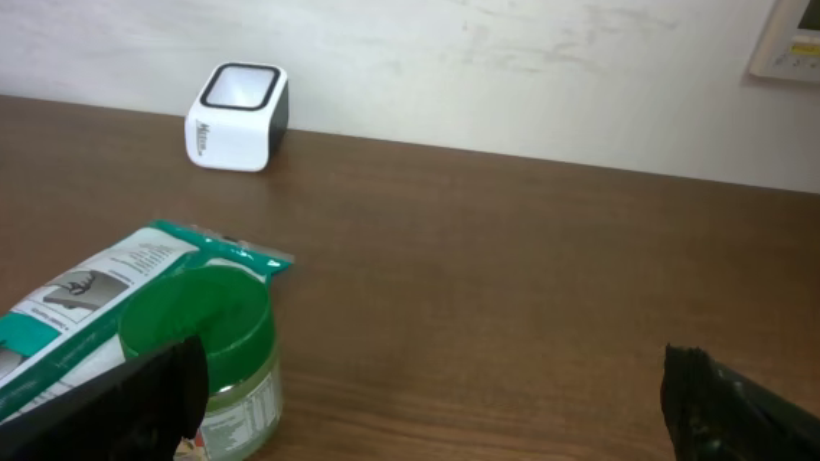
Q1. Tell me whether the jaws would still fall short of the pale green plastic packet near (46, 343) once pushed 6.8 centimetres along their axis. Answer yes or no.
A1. Yes

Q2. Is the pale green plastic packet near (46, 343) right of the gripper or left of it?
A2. Left

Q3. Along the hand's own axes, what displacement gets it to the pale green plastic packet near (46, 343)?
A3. Left: 22.1 centimetres, down: 11.8 centimetres and forward: 13.9 centimetres

